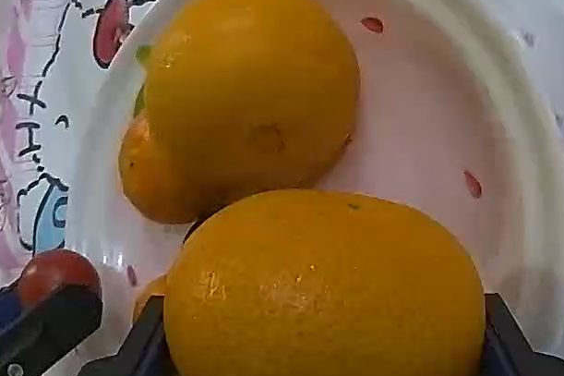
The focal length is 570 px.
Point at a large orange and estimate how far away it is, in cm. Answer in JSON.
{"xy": [324, 323], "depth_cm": 9.1}
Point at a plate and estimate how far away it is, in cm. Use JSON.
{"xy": [457, 132], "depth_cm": 15.5}
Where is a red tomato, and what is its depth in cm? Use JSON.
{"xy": [52, 270], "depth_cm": 18.8}
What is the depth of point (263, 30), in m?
0.146
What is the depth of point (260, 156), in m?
0.154
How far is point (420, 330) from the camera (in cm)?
9.4
